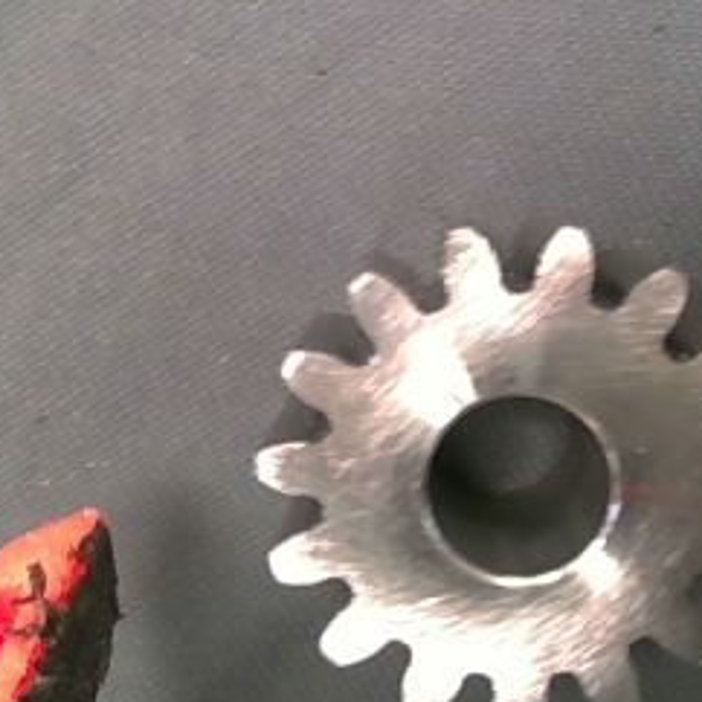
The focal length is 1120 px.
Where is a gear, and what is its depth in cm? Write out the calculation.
Position in the image: (543, 343)
Edges: (479, 673), (567, 229)
Apparent size = √((567 − 479)² + (673 − 229)²) = 453 px
True size ≈ 3.8 cm
Depth = focal length × true size ÷ apparent size = 1120 × 3.8 ÷ 453 = 9.4 cm
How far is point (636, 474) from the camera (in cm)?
9.2
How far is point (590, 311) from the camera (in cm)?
9.1
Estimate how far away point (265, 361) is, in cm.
11.3
